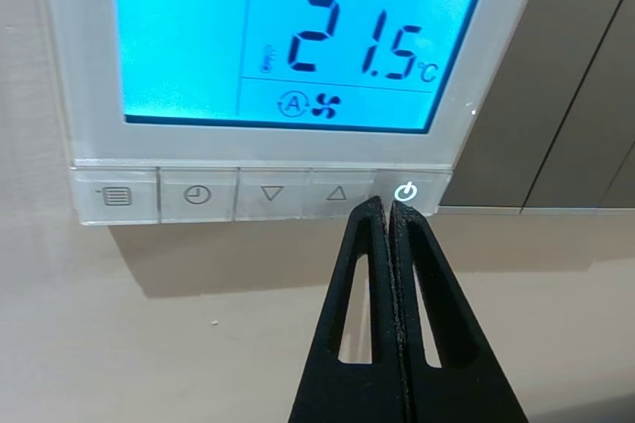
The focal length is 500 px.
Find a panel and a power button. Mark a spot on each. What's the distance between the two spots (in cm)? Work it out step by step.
Panel: at (86, 65), depth ≈ 8.7 cm
Power button: at (406, 192), depth ≈ 13.1 cm
Difference across the image ≈ 6.5 cm
Depth difference = 13.1 − 8.7 = 4.4 cm
Distance = √(difference across the image² + depth difference²) = √(6.5² + 4.4²) = 7.8 cm
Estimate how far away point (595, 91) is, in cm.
13.2
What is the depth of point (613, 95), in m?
0.134
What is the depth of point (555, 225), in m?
0.194
